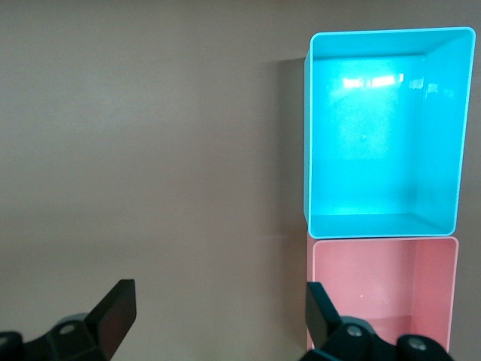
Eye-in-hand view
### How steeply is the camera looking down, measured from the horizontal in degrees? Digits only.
81

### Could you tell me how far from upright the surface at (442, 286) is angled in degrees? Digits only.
4

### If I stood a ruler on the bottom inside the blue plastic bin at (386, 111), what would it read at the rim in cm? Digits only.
9.5

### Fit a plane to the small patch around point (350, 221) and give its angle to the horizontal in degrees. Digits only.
86

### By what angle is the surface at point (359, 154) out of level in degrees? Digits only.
1

